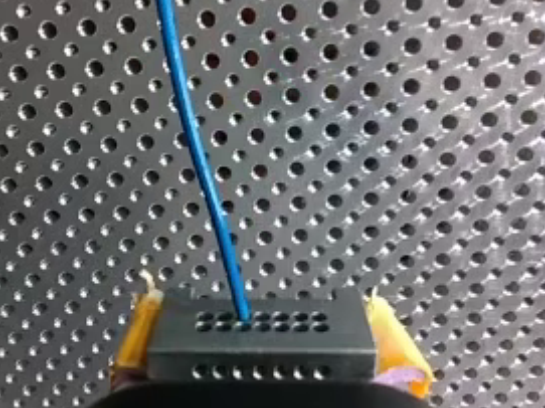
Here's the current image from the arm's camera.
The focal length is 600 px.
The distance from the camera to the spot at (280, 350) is 104 millimeters.
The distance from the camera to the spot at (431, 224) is 343 millimeters.
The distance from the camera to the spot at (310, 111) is 326 millimeters.
